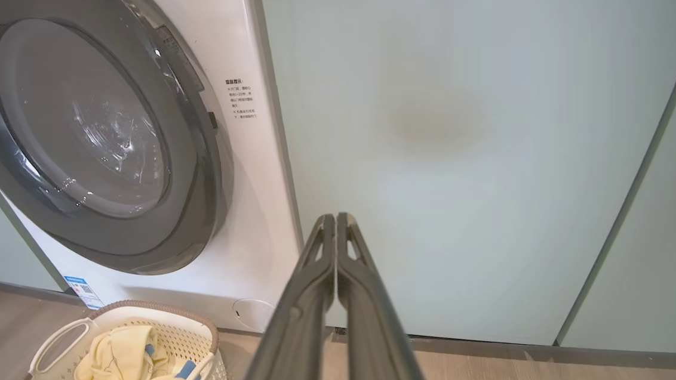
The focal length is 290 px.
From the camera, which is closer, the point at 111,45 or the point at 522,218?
the point at 111,45

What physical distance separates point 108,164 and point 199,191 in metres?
0.141

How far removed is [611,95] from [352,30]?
300 mm

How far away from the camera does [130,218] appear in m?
0.435

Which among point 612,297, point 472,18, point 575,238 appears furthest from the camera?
point 612,297

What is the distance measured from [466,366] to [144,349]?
58.7cm

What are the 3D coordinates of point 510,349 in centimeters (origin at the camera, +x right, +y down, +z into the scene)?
(34.9, 32.3, 58.4)

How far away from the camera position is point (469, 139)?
13.65 inches

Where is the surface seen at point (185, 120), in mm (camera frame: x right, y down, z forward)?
(-178, -81, 338)

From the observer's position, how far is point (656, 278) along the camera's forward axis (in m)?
0.466

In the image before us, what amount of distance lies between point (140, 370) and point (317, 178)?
1.521 ft

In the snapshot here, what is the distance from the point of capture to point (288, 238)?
1.407ft

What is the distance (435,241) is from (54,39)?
1.752 feet

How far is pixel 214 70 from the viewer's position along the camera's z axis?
30.8 centimetres

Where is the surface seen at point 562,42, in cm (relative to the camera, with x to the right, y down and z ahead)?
(23.2, -15.3, 29.0)

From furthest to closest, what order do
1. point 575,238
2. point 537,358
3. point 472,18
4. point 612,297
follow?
point 537,358 → point 612,297 → point 575,238 → point 472,18

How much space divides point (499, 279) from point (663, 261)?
268 mm

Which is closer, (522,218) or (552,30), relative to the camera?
(552,30)

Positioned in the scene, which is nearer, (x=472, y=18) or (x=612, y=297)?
(x=472, y=18)

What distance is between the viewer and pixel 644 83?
1.009 ft

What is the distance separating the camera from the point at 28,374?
1.471ft

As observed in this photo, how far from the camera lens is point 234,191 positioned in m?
0.389

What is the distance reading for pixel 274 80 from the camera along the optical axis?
0.314 metres
